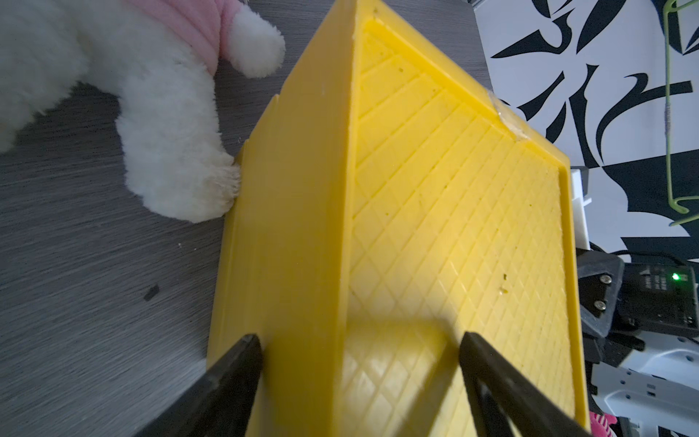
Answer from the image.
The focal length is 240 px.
Input: fingertips to the white plush toy, forward component along the tool axis only in mm? Answer in JSON.
Output: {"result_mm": 126}
Input: I'm trying to aim at the white plush toy — tell me the sideways and up/down shift. Answer in mm. Answer in JSON. Positive means right and down.
Output: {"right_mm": -140, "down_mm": -104}
